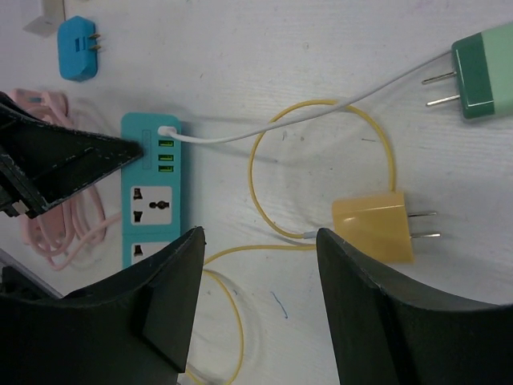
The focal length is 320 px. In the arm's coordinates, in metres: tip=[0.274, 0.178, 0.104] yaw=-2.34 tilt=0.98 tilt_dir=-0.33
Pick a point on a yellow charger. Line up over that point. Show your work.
Yellow charger: pixel (374, 227)
Spot straight below the gripper: (329, 219)
Offset right in the image ≈ 0.037 m
Offset up in the image ≈ 0.000 m
Image right, in the arm's axes = (cos(yaw), sin(yaw)) = (cos(-2.34), sin(-2.34)) = (-0.696, -0.718)
Image up, in the arm's axes = (-sin(yaw), cos(yaw)) = (0.718, -0.696)
Move = offset right × image right + offset up × image up = 0.037 × (-0.696, -0.718) + 0.000 × (0.718, -0.696) = (-0.026, -0.027) m
Goal = tip + move = (0.274, 0.178) + (-0.026, -0.027) = (0.248, 0.151) m
Length of the move = √((-0.026)² + (-0.027)²) = 0.037 m
Lined up to begin with (within 0.02 m)? 0.037 ≥ 0.02, so no
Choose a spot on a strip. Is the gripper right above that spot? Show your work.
Strip: pixel (151, 193)
Spot straight below the gripper: (329, 219)
Offset right in the image ≈ -0.143 m
Offset up in the image ≈ 0.018 m
Image right, in the arm's axes = (cos(yaw), sin(yaw)) = (cos(-2.34), sin(-2.34)) = (-0.696, -0.718)
Image up, in the arm's axes = (-sin(yaw), cos(yaw)) = (0.718, -0.696)
Move = offset right × image right + offset up × image up = -0.143 × (-0.696, -0.718) + 0.018 × (0.718, -0.696) = (0.112, 0.090) m
Goal = tip + move = (0.274, 0.178) + (0.112, 0.090) = (0.386, 0.268) m
Length of the move = √(0.112² + 0.090²) = 0.144 m
Lined up (within 0.02 m)? 0.144 ≥ 0.02, so no
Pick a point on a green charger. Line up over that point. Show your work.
Green charger: pixel (482, 71)
Spot straight below the gripper: (329, 219)
Offset right in the image ≈ 0.089 m
Offset up in the image ≈ 0.079 m
Image right, in the arm's axes = (cos(yaw), sin(yaw)) = (cos(-2.34), sin(-2.34)) = (-0.696, -0.718)
Image up, in the arm's axes = (-sin(yaw), cos(yaw)) = (0.718, -0.696)
Move = offset right × image right + offset up × image up = 0.089 × (-0.696, -0.718) + 0.079 × (0.718, -0.696) = (-0.005, -0.119) m
Goal = tip + move = (0.274, 0.178) + (-0.005, -0.119) = (0.269, 0.059) m
Length of the move = √((-0.005)² + (-0.119)²) = 0.119 m
Lined up to begin with (within 0.02 m)? 0.119 ≥ 0.02, so no
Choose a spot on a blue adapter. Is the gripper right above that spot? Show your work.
Blue adapter: pixel (77, 48)
Spot straight below the gripper: (329, 219)
Offset right in the image ≈ -0.291 m
Offset up in the image ≈ 0.182 m
Image right, in the arm's axes = (cos(yaw), sin(yaw)) = (cos(-2.34), sin(-2.34)) = (-0.696, -0.718)
Image up, in the arm's axes = (-sin(yaw), cos(yaw)) = (0.718, -0.696)
Move = offset right × image right + offset up × image up = -0.291 × (-0.696, -0.718) + 0.182 × (0.718, -0.696) = (0.333, 0.082) m
Goal = tip + move = (0.274, 0.178) + (0.333, 0.082) = (0.607, 0.260) m
Length of the move = √(0.333² + 0.082²) = 0.343 m
Lined up (within 0.02 m)? 0.343 ≥ 0.02, so no
